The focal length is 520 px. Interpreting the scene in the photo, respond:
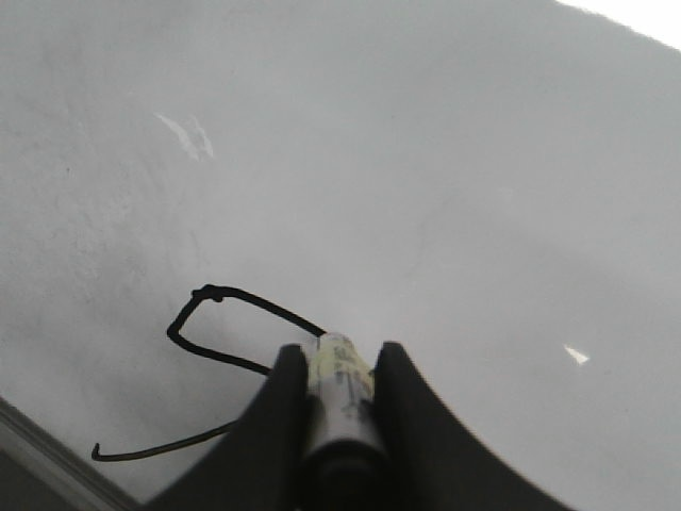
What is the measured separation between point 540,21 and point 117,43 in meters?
0.160

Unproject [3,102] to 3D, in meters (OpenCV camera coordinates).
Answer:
(-0.147, -0.061, 0.226)

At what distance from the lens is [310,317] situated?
0.666 ft

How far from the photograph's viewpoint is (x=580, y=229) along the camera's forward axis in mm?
176

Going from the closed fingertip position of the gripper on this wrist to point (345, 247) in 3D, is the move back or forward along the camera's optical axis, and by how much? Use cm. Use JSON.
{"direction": "forward", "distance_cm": 8.0}

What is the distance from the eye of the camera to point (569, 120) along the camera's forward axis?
173mm

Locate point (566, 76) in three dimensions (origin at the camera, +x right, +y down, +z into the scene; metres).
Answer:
(0.073, -0.055, 0.172)

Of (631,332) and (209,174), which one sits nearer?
(631,332)

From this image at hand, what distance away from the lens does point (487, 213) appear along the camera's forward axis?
0.599ft

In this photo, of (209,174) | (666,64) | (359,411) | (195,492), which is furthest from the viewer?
(209,174)

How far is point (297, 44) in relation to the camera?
0.633 ft

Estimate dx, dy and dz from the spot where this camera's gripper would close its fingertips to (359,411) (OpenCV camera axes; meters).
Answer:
(0.002, -0.001, -0.021)

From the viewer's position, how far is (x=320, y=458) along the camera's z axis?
8.4cm

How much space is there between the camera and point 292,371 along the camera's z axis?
0.099 m

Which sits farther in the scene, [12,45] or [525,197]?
[12,45]

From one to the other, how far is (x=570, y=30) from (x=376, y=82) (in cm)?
6.5

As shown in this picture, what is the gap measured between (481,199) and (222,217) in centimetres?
10.0

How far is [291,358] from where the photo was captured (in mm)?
106

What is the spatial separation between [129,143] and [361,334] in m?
0.122

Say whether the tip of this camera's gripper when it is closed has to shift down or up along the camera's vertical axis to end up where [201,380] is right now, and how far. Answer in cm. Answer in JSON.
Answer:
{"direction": "down", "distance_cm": 2.5}

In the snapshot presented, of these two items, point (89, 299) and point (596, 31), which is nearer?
point (596, 31)

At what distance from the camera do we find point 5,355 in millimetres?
239

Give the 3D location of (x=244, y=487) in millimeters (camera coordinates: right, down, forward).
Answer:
(-13, 30, 66)

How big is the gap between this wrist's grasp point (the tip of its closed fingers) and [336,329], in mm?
84

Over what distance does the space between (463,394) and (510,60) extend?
118 millimetres

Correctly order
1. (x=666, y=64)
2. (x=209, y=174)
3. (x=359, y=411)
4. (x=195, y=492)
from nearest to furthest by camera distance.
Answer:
(x=195, y=492)
(x=359, y=411)
(x=666, y=64)
(x=209, y=174)

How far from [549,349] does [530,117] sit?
8.0 cm
